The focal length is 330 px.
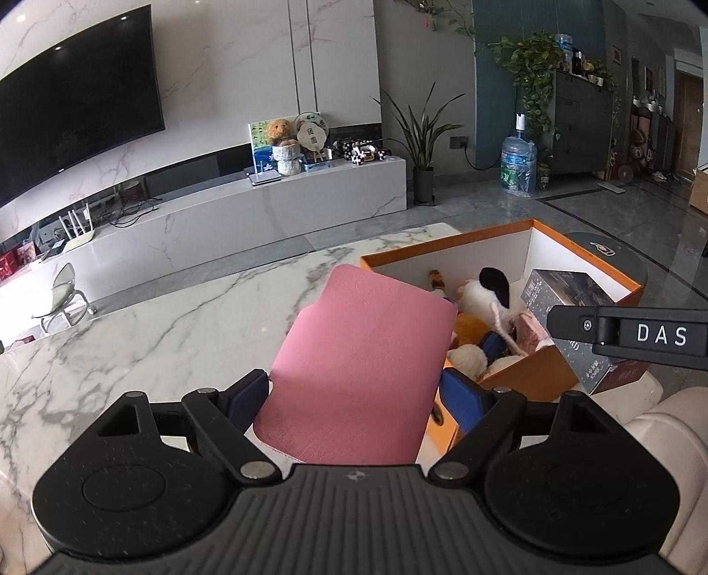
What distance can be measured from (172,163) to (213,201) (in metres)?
0.37

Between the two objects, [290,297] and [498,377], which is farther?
[290,297]

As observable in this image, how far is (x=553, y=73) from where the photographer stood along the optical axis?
1.64m

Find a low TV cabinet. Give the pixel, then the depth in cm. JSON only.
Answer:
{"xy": [266, 208], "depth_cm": 150.3}

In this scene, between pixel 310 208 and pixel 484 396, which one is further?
pixel 310 208

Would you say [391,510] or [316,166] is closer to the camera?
[391,510]

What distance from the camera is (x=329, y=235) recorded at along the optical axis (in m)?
1.63

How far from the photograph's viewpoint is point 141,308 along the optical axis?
0.52 m

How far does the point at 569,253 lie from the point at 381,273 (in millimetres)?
272

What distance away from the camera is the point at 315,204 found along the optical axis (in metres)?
1.60

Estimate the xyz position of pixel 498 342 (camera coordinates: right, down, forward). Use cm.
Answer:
(14.9, 4.9, 32.2)

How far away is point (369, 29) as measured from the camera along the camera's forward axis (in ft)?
4.61

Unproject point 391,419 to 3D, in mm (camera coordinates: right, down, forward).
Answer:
(15, 51, 127)

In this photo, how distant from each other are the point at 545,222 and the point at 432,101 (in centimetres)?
102.7

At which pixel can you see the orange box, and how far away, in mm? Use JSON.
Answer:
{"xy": [447, 250], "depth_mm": 411}

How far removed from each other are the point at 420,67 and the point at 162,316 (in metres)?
1.98

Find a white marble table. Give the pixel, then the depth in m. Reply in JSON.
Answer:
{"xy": [133, 336], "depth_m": 0.460}

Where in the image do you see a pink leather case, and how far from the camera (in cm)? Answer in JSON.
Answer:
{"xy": [361, 367], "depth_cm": 13.9}

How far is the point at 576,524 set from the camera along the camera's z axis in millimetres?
36

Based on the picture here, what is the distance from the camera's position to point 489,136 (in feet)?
6.84

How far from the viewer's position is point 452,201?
1.93 meters
